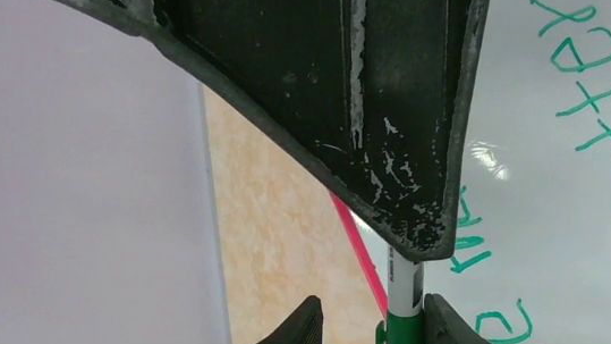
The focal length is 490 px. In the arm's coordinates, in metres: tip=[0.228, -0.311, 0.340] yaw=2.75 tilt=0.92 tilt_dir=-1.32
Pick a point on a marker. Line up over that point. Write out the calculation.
Marker: pixel (399, 333)
Going straight down, the gripper lands at: (556, 234)
Offset right in the picture ≈ 0.013 m, after correcting for the viewing angle (in raw pixels, the point is left of the landing spot)
Offset up in the picture ≈ -0.005 m
Picture right, in the arm's axes = (cos(yaw), sin(yaw)) = (cos(2.75), sin(2.75)) = (-0.924, 0.382)
Picture up, in the arm's axes = (-sin(yaw), cos(yaw)) = (-0.382, -0.924)
Move = offset right × picture right + offset up × picture up = 0.013 × (-0.924, 0.382) + (-0.005) × (-0.382, -0.924) = (-0.010, 0.010) m
Target = tip + move = (0.228, -0.311) + (-0.010, 0.010) = (0.218, -0.301) m
Length of the move = √((-0.010)² + 0.010²) = 0.014 m
Already lined up (within 0.02 m)? 0.014 < 0.02, so yes
